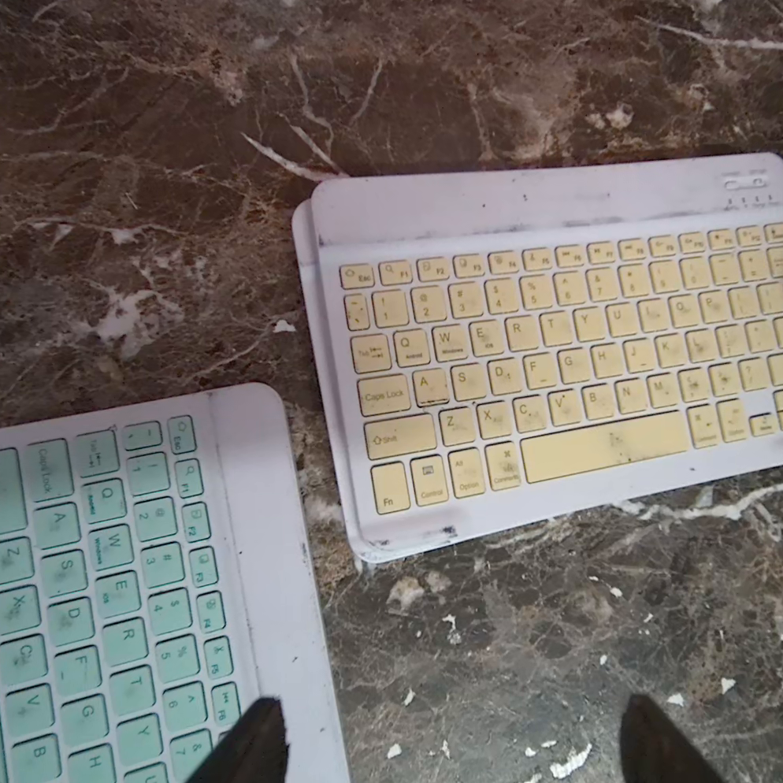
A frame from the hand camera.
From the end effector fingertips to the lengthwise mint keypad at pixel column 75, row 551 it is 17.8 cm.
